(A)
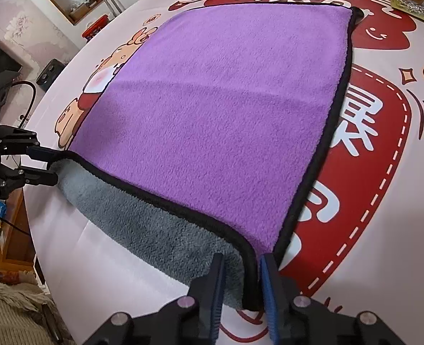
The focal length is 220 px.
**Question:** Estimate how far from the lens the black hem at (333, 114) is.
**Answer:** 14.2cm

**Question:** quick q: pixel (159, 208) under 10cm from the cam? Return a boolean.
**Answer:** false

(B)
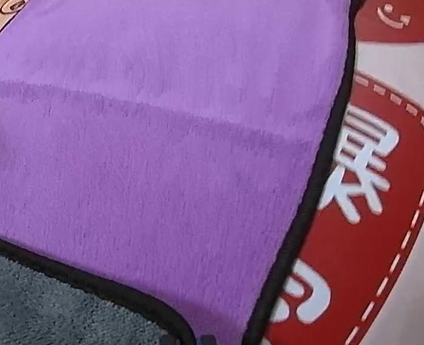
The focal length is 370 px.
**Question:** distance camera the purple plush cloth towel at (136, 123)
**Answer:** 20.2cm

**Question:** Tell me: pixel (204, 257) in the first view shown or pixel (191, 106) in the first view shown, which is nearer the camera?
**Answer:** pixel (204, 257) in the first view shown

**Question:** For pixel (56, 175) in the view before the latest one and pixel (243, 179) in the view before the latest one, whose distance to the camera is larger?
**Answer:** pixel (56, 175) in the view before the latest one

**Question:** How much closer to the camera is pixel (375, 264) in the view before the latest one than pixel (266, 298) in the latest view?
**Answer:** 5.1cm

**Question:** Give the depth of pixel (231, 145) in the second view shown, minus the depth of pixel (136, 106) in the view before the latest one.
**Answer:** -3.7cm

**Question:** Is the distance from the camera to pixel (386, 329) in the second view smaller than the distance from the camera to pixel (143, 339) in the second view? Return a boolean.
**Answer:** false

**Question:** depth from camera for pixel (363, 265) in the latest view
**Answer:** 15.5cm

